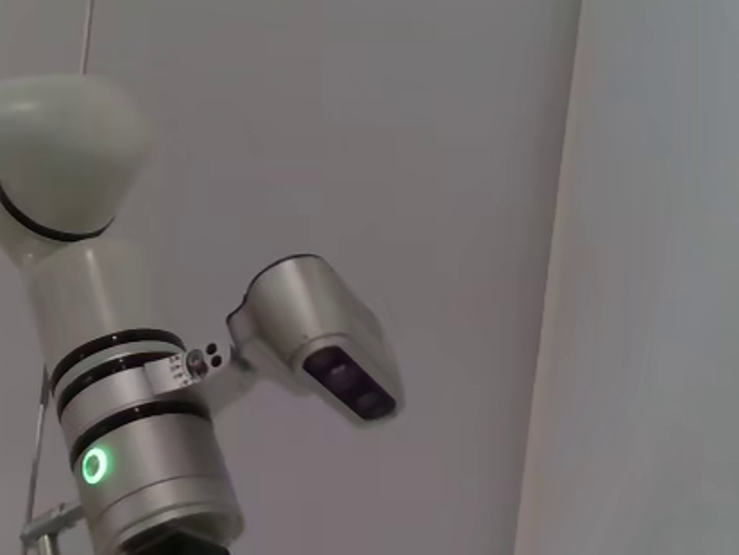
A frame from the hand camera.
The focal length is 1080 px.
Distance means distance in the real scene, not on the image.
A straight line from pixel [630, 190] to pixel [301, 34] would be 25 centimetres long.
Taking depth into account, pixel [580, 428] and pixel [673, 95] are 24 centimetres apart.
Depth comparison of pixel [22, 142] and pixel [662, 8]: the farther is pixel [662, 8].
From the viewpoint of this photo, pixel [186, 239] is 75 centimetres away.
From the lens, pixel [630, 190] is about 75 centimetres away.
Pixel [301, 34] sits 77 centimetres from the camera.
